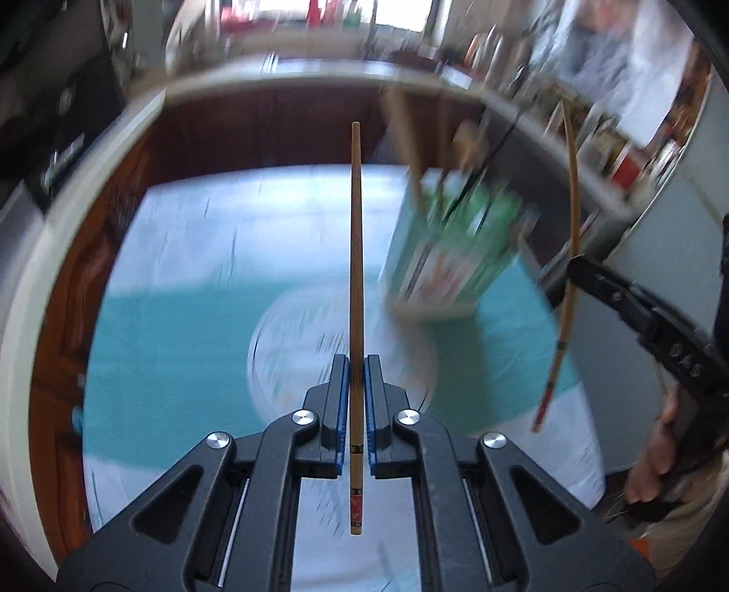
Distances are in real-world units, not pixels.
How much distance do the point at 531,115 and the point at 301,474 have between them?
1149mm

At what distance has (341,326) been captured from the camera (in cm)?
30.4

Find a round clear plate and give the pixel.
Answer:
(296, 346)

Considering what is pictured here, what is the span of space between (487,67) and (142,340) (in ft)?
4.319

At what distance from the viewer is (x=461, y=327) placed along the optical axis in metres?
0.322

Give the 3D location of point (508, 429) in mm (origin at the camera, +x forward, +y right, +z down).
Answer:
(252, 169, 160)

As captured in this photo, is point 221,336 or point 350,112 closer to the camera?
point 221,336

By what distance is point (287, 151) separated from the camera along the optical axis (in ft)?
2.636

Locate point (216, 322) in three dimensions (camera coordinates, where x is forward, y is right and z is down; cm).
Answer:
(28.5, -15.9, 3.9)

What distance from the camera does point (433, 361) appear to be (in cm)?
29.3

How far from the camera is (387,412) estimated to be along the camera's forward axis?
8.8 cm

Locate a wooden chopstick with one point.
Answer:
(356, 255)

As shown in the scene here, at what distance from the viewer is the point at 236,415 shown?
0.233m

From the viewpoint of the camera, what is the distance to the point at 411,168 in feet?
0.678

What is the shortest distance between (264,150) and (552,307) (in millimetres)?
1008

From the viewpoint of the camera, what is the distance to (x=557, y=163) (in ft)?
1.815

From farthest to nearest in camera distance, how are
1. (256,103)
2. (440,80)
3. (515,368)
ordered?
(440,80) > (256,103) > (515,368)

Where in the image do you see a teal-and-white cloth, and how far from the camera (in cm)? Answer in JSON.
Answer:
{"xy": [173, 337], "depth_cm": 26.5}

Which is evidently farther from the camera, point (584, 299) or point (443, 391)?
point (584, 299)

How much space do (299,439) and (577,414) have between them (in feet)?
1.273

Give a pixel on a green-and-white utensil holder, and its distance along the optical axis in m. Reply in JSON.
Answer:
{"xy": [451, 255], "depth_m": 0.220}
